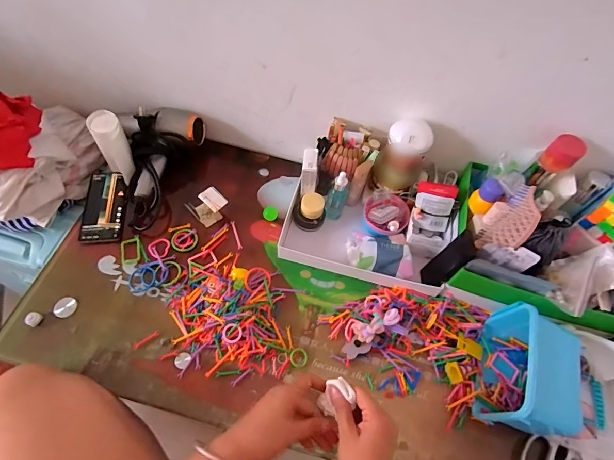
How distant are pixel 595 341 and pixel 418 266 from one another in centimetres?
28.8

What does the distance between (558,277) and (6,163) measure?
91.7cm

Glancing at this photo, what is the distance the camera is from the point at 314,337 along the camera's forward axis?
624 millimetres

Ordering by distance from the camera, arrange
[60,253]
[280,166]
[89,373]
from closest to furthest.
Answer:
[89,373]
[60,253]
[280,166]

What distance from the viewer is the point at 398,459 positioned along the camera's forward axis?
53.6 cm

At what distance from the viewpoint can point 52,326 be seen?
59.3 centimetres

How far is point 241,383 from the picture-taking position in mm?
579

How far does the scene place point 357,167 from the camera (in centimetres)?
66.5

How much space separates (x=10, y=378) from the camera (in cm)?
47.6

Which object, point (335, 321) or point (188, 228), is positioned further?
point (188, 228)

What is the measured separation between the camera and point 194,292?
2.079ft

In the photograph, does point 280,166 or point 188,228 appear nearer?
point 188,228

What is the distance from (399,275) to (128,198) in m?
0.529

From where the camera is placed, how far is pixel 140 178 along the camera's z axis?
0.715m

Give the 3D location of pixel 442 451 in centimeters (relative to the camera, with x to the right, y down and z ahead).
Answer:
(20.2, 33.1, 54.9)

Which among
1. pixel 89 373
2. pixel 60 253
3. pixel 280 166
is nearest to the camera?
pixel 89 373

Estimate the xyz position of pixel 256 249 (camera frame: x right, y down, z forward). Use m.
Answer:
(-0.096, 0.036, 0.693)

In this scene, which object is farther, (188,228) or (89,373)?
(188,228)

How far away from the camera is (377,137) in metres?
0.673

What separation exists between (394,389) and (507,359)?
20.6cm

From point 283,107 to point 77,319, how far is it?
0.513 meters

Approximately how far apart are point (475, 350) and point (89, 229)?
28.00 inches

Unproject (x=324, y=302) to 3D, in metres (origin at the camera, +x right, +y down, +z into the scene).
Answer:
(0.031, 0.129, 0.654)
